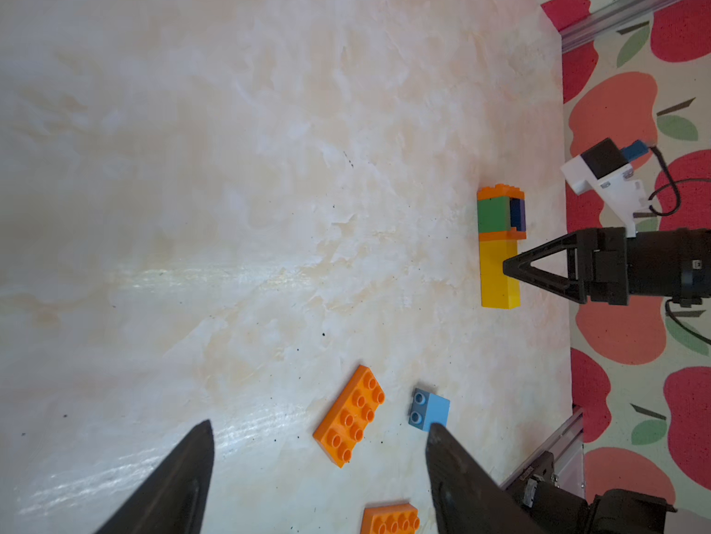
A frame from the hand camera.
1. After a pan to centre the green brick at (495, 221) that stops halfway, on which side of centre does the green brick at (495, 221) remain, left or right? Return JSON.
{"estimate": "right"}
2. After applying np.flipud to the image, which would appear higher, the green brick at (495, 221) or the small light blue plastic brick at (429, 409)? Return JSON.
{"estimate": "the small light blue plastic brick"}
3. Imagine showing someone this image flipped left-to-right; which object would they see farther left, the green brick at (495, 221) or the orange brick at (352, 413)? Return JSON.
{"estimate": "the green brick"}
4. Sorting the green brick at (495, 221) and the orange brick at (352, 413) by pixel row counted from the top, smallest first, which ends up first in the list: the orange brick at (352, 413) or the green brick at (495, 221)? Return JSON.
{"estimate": "the green brick"}
